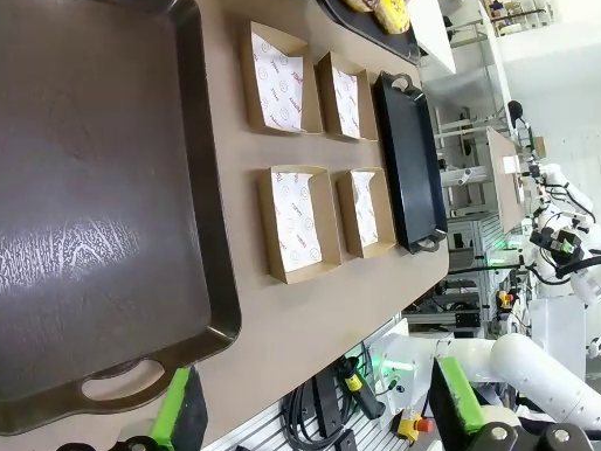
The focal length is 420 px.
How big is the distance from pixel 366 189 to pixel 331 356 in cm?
30.6

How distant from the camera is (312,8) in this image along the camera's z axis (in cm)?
68.4

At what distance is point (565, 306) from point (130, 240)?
259.2 centimetres

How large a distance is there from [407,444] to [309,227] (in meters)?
0.90

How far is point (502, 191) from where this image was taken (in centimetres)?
220.8

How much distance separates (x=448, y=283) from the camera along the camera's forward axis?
2522mm

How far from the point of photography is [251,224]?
50.5 cm

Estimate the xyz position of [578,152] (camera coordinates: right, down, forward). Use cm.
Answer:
(292.6, -79.7, 375.8)

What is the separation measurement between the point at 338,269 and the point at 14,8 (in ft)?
1.82

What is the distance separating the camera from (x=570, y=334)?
2161mm

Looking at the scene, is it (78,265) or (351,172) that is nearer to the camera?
(78,265)

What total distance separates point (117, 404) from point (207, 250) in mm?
185

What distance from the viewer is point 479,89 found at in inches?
153.92

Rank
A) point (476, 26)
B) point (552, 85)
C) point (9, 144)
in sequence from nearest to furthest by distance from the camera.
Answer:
1. point (9, 144)
2. point (476, 26)
3. point (552, 85)

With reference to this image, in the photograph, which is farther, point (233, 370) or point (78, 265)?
point (233, 370)

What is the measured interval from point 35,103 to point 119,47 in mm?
112

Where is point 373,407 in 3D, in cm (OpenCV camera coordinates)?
(16.6, 42.3, 91.0)

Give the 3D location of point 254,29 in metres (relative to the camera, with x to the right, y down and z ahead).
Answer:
(-0.064, -0.262, 0.524)

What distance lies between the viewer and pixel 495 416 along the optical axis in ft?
0.33

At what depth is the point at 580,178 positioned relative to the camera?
148.55 inches

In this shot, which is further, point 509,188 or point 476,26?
point 476,26

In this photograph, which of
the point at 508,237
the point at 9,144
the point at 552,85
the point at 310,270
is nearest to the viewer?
the point at 9,144

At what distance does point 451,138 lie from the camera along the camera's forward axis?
414.1 centimetres
